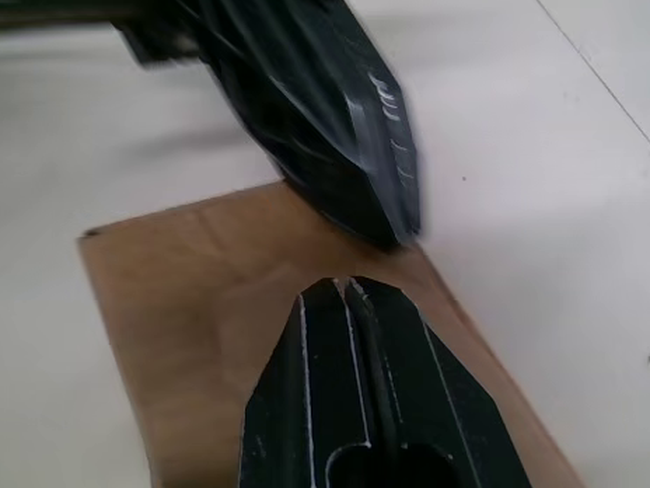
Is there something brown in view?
Yes, there is
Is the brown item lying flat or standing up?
The brown item is lying flat on the white surface.
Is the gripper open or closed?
It looks closed
Farther one, the point at 457,384 or the point at 558,10? Reply in plain English.
That would be the point at 558,10.
